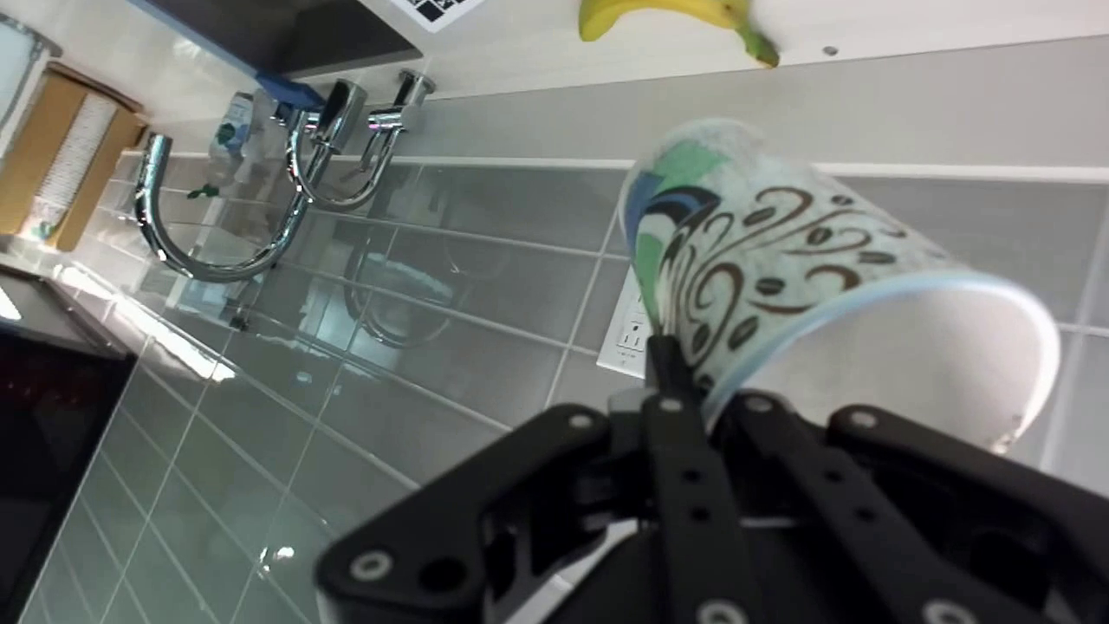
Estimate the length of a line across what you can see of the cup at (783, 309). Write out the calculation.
Physical size ≈ 12.2 cm
Endpoints: (619, 214), (1011, 442)
Size in pixels = sqrt((1011 - 619)^2 + (442 - 214)^2) = 453 px
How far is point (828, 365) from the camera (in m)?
0.173
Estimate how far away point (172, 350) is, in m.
1.410
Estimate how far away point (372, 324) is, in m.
0.923
